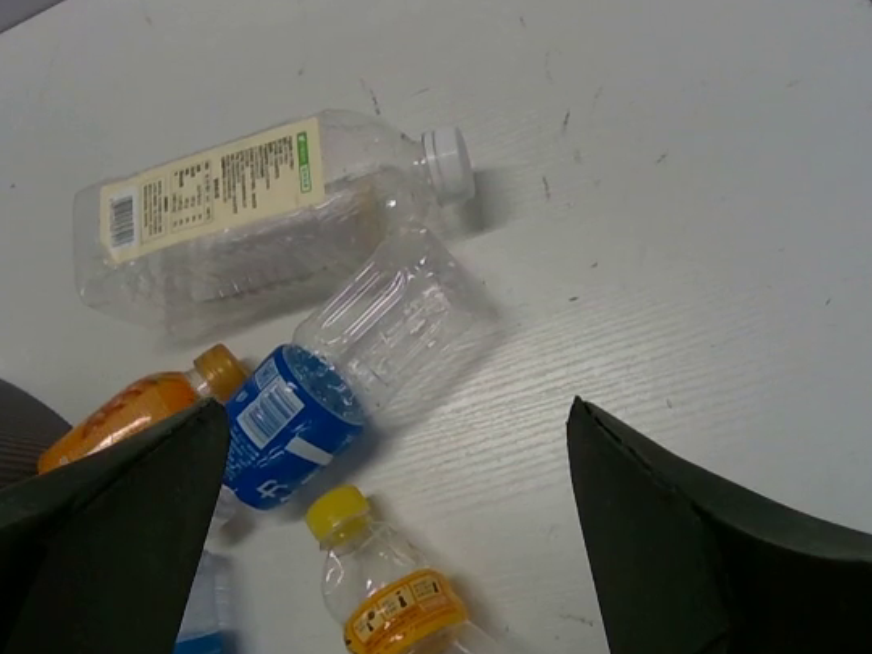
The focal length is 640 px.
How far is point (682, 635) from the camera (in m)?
0.086
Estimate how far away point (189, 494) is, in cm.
12.6
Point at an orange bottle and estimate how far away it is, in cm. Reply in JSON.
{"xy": [159, 396], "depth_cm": 34.6}
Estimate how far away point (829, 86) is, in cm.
32.6
